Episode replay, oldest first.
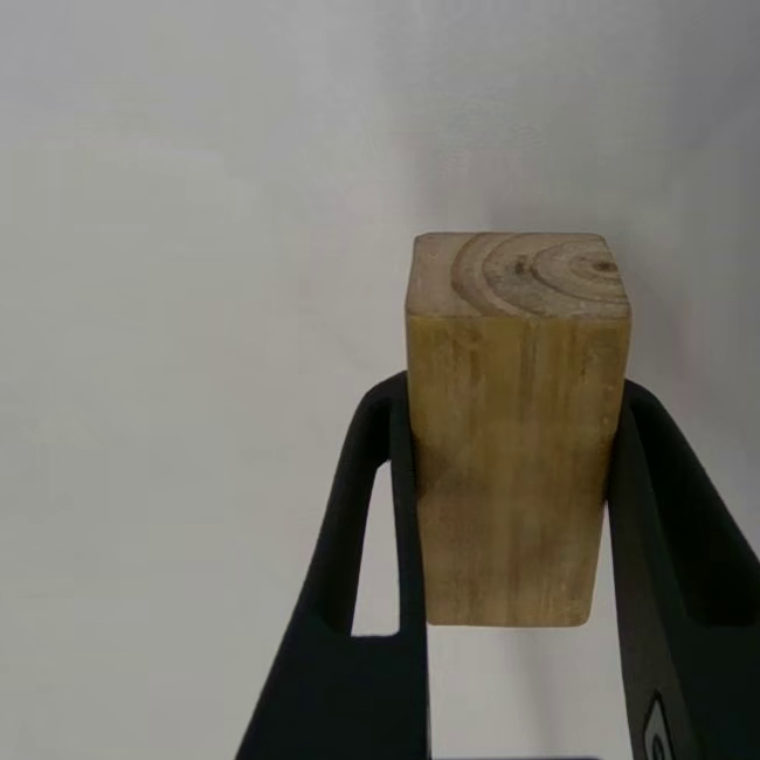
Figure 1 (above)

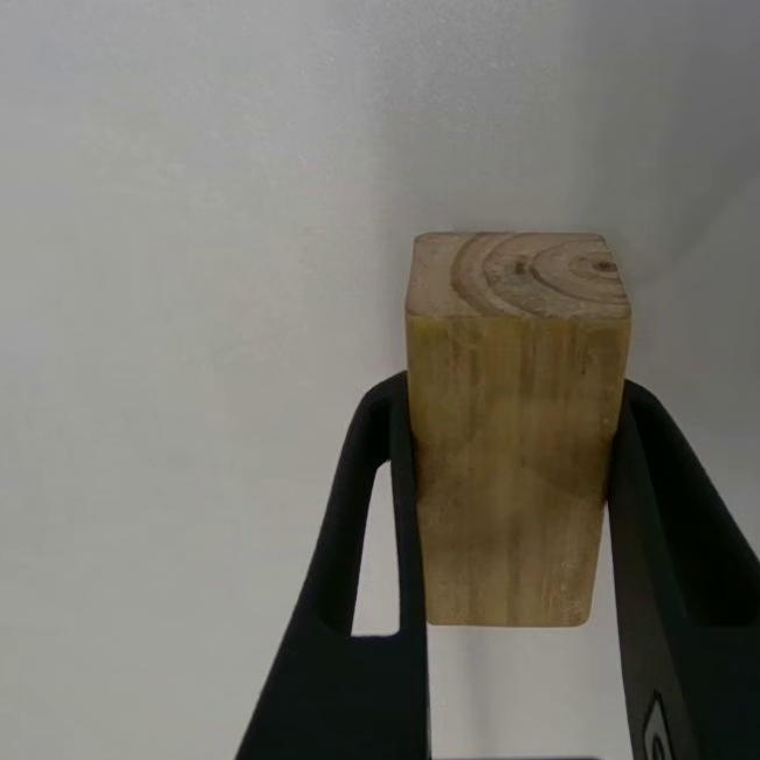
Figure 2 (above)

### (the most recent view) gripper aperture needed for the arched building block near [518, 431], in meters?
0.028 m

